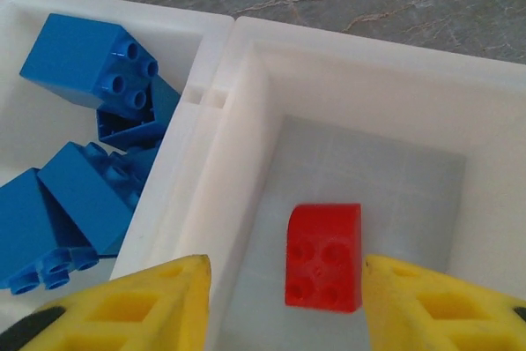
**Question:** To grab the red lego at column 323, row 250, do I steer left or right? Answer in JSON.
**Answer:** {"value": "right"}

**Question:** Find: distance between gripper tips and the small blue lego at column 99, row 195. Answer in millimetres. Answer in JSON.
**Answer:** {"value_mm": 86}

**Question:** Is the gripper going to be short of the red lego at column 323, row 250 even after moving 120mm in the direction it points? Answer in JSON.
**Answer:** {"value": false}

